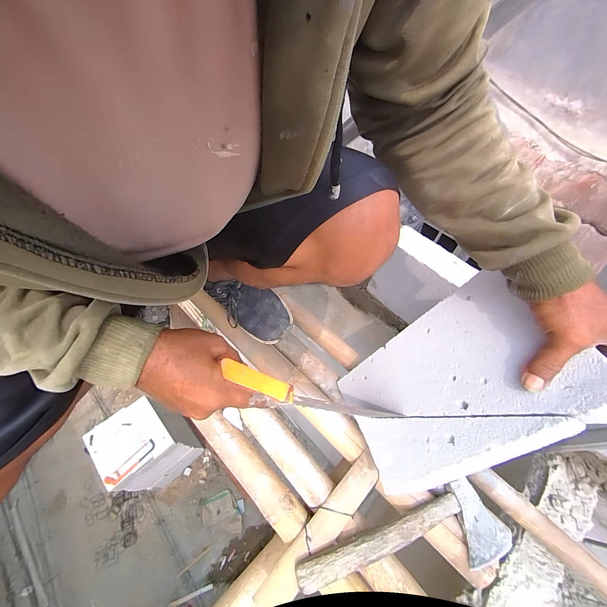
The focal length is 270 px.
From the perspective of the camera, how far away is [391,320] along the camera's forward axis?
74.9cm

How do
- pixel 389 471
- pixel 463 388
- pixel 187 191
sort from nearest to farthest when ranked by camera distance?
1. pixel 187 191
2. pixel 463 388
3. pixel 389 471

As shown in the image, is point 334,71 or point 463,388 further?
point 463,388

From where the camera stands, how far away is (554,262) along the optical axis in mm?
261

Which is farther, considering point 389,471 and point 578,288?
point 389,471

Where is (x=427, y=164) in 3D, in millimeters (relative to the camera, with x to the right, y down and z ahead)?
(133, -149, 287)

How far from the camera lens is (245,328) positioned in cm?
59.6

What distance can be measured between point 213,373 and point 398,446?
29.2 cm

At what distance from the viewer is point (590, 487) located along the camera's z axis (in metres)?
0.555

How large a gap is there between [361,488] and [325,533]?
8.5 cm

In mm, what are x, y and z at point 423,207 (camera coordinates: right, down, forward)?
(150, -119, 334)

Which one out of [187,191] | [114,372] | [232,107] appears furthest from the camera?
[114,372]

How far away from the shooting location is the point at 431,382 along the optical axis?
38.6 cm

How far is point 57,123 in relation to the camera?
0.435 ft

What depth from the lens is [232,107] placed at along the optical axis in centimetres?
16.9

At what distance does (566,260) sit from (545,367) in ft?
0.359

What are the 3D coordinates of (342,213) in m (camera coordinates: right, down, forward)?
(0.037, -0.085, 0.256)

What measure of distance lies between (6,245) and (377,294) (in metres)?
0.690

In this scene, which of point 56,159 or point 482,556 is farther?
point 482,556

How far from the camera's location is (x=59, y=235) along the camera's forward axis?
145mm

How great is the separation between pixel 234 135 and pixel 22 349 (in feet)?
0.766

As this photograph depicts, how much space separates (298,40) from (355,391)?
1.559ft

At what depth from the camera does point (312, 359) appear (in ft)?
1.903
